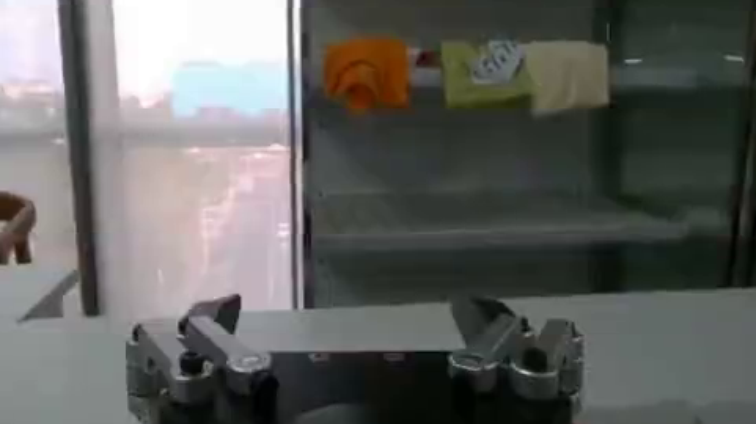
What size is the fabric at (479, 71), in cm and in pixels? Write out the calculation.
Actual span ≈ 18.1 cm
Edge pixels: (444, 75), (524, 67)
Span in pixels = √((524 − 444)² + (75 − 67)²) = 80 px
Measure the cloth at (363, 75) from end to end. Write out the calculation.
Actual span ≈ 17.8 cm
Edge pixels: (324, 75), (407, 75)
Span in pixels = 407 − 324 = 83 px
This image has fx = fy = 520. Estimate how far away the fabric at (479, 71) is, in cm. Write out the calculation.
Depth = focal length × actual span ÷ span in pixels = 520 × 18.1 ÷ 80 = 117.7 cm
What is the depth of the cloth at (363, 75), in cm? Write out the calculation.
Depth = focal length × actual span ÷ span in pixels = 520 × 17.8 ÷ 83 = 111.5 cm
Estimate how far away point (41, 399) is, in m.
0.436
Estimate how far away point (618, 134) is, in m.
1.499
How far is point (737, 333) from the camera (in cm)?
54.0
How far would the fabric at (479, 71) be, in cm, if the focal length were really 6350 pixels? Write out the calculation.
Depth = focal length × actual span ÷ span in pixels = 6350 × 18.1 ÷ 80 = 1436.7 cm
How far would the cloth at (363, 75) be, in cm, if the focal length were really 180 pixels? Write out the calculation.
Depth = focal length × actual span ÷ span in pixels = 180 × 17.8 ÷ 83 = 38.6 cm
